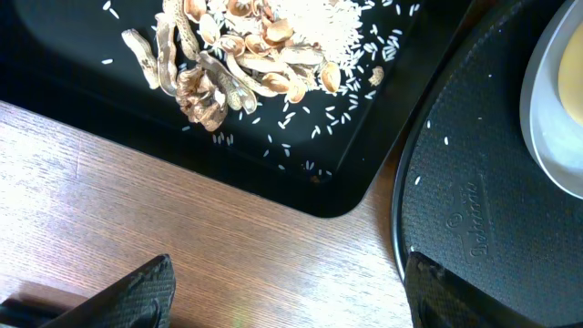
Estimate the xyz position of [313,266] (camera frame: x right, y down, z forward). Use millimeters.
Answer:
(18, 87, 254)

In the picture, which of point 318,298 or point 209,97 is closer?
point 209,97

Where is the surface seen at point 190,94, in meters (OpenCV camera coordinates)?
(-0.060, -0.041, 0.173)

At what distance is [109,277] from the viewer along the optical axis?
243 millimetres

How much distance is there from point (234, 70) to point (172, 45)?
42 mm

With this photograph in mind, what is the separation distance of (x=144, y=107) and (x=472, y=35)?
227 millimetres

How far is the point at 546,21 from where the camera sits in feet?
0.645

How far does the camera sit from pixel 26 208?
219 millimetres

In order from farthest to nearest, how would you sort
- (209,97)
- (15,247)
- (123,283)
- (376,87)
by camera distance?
(15,247)
(376,87)
(209,97)
(123,283)

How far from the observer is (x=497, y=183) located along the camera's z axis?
0.239m

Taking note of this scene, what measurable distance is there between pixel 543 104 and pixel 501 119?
0.084ft

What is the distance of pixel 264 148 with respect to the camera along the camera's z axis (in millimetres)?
215

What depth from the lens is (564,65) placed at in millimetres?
192

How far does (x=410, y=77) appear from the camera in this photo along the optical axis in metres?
0.190

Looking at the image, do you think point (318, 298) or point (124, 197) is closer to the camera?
point (124, 197)

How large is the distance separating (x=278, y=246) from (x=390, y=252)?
97 millimetres

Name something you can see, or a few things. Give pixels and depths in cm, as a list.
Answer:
- round tray (474, 200): 24.3 cm

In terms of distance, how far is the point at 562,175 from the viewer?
23.2 cm
